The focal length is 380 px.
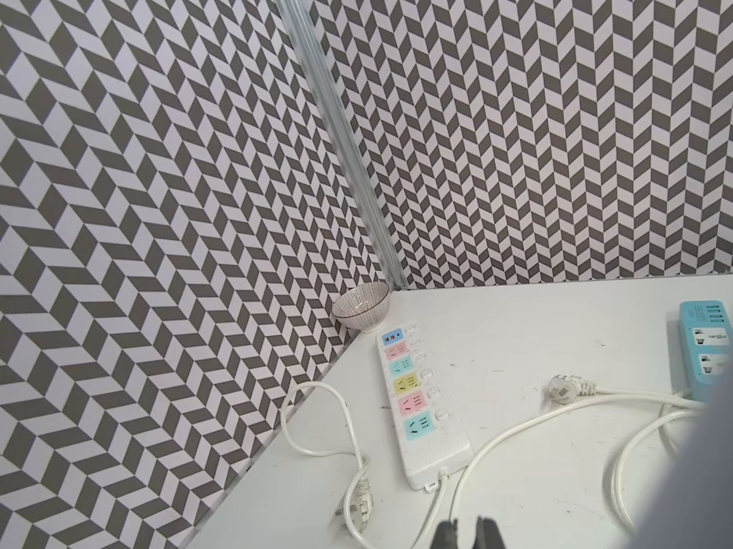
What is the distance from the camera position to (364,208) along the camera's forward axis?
0.820 metres

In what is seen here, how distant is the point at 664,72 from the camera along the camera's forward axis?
0.458 m

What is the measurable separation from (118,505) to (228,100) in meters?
0.499

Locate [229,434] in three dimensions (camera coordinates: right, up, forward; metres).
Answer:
(-0.189, -0.217, 0.565)

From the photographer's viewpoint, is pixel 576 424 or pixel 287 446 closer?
pixel 576 424

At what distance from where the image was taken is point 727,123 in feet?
1.449

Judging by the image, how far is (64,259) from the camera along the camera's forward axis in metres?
0.444

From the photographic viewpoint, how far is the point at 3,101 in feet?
1.387

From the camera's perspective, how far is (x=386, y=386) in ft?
1.858

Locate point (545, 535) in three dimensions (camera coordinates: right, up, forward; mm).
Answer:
(161, -222, 300)

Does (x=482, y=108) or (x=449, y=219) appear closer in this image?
(x=482, y=108)

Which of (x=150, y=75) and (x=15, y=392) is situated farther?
(x=150, y=75)

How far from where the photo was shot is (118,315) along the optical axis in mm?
476

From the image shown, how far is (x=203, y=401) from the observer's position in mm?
542

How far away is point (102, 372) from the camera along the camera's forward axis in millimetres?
460

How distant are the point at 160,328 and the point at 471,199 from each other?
1.693ft

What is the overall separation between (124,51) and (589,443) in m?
0.652

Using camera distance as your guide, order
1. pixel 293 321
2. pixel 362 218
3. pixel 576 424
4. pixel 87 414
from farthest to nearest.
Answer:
pixel 362 218 > pixel 293 321 > pixel 87 414 > pixel 576 424

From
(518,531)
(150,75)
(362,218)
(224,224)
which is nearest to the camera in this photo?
(518,531)

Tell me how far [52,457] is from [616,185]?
77.3 cm

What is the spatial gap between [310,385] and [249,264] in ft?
0.673

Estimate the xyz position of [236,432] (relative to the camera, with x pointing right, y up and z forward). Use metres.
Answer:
(-0.182, -0.218, 0.574)

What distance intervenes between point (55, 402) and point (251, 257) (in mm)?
273
